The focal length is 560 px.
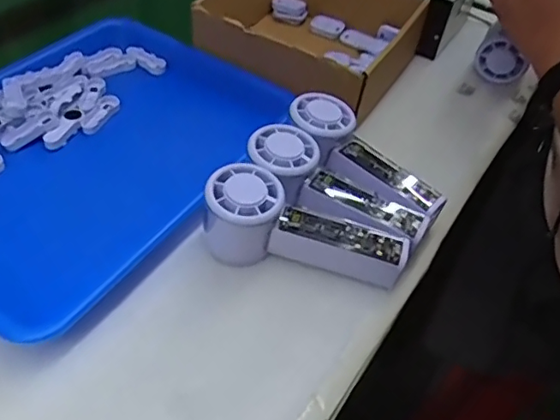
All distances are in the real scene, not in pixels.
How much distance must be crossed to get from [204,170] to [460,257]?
0.34 m

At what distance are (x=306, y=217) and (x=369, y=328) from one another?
9.4 centimetres

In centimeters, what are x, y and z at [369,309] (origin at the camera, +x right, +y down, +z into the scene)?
(6.7, 7.5, 41.8)

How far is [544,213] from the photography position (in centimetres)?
62.1

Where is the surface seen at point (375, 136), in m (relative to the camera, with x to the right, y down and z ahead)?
(0.112, -0.086, 0.649)

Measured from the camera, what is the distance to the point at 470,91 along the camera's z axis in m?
0.65

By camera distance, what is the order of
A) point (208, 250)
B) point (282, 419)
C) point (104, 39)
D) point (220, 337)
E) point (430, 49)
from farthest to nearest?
point (430, 49)
point (104, 39)
point (208, 250)
point (220, 337)
point (282, 419)

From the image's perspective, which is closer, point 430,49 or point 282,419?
point 282,419

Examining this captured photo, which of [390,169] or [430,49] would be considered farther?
[430,49]

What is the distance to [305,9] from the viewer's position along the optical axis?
2.301ft

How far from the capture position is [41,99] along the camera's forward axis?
0.51m

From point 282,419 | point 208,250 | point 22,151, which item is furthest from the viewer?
point 22,151

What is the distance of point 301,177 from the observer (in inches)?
17.16

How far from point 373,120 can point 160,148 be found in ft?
0.87

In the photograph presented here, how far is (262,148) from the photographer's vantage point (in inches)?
17.36

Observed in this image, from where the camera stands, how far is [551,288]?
0.60 m

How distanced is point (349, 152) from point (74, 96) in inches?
10.63

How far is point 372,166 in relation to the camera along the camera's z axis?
18.42 inches

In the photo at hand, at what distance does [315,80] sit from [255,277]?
0.734ft

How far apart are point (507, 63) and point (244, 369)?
1.555 ft

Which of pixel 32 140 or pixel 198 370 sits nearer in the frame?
pixel 198 370

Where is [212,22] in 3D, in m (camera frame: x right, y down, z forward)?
(-0.068, -0.189, 0.559)

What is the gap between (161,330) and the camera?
0.39 m
